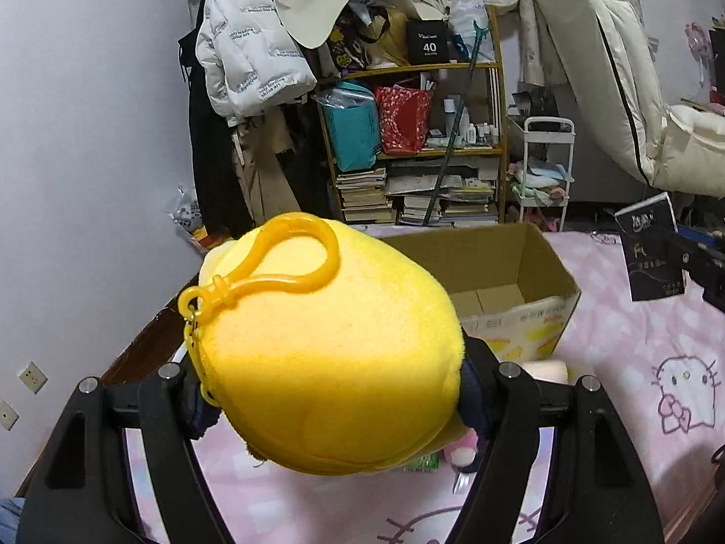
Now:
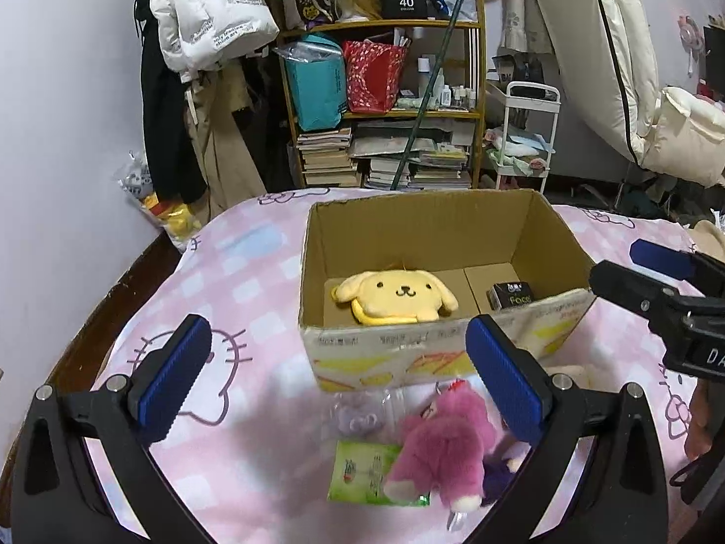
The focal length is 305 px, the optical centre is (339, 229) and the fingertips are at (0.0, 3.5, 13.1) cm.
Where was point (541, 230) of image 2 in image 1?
[535, 257]
